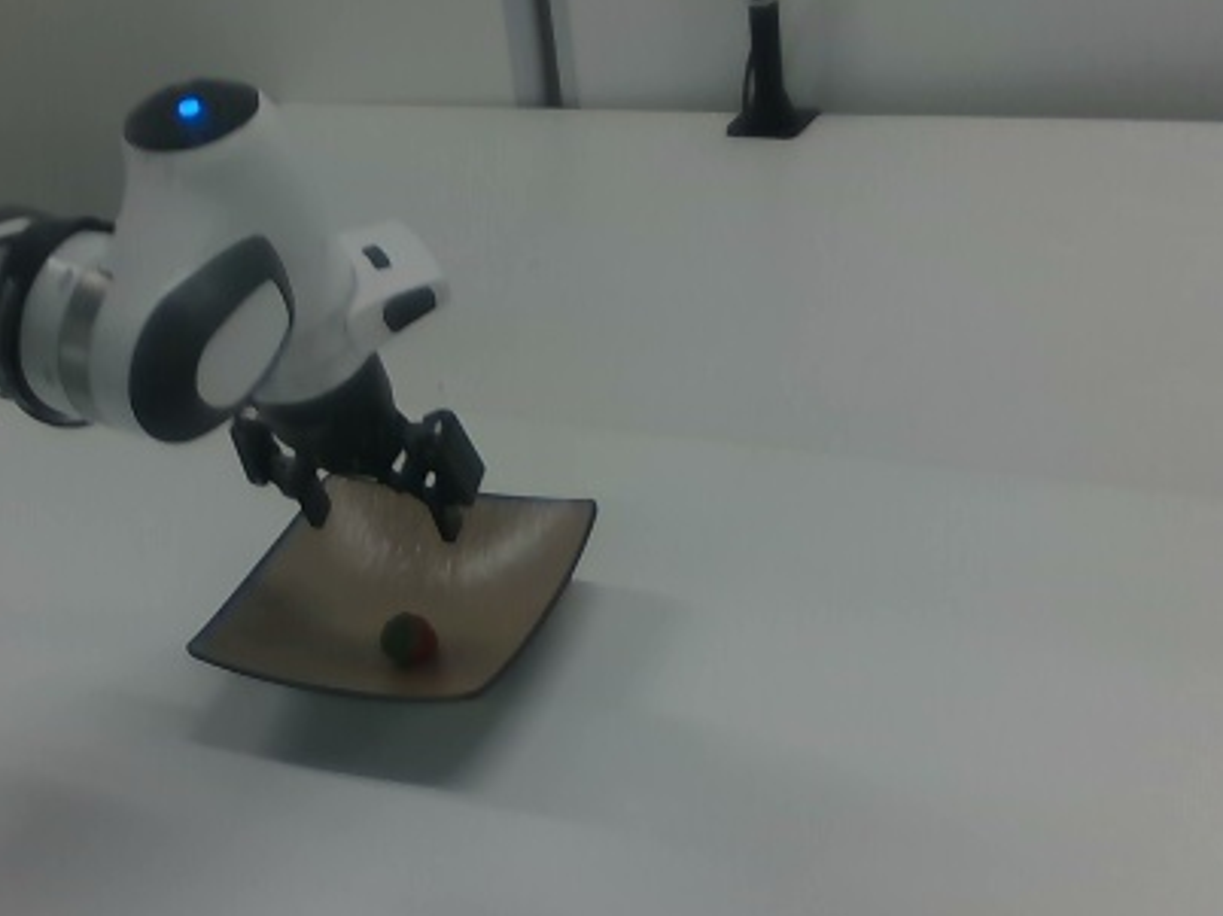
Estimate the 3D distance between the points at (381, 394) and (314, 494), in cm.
13.4
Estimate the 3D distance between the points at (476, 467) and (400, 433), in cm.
5.4
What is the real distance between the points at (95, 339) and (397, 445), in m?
0.243
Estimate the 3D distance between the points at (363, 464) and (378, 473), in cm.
1.3
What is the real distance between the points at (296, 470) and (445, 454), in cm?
10.3
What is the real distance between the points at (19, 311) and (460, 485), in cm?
29.4
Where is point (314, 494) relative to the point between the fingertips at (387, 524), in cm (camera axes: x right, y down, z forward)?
-4.6, -1.9, 0.2
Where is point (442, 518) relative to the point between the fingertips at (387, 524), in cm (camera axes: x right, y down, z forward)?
3.3, -0.4, -4.6
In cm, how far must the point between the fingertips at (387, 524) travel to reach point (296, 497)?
6.1
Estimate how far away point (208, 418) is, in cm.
90.7
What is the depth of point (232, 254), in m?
0.895
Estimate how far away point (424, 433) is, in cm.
106.1
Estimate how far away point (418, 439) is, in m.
1.067
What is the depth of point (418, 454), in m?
1.100
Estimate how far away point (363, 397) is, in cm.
103.5
